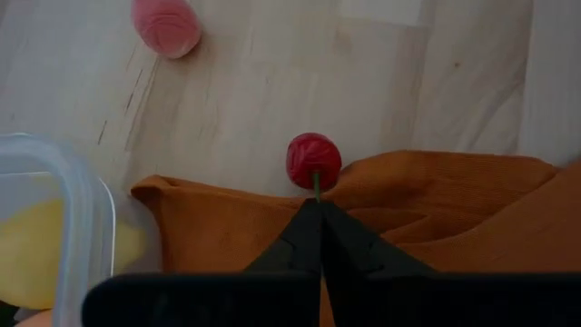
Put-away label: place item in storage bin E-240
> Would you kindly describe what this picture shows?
A dark gripper points towards a round red object with a green stem beside a crumpled cloth on a wooden surface, with a pinkish object and a clear plastic container nearby.
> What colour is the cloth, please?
Rust orange.
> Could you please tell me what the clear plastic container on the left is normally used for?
It is normally used for holding or storing things such as food.
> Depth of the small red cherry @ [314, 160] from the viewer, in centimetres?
12.2 cm
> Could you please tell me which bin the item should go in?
Bin E-240.
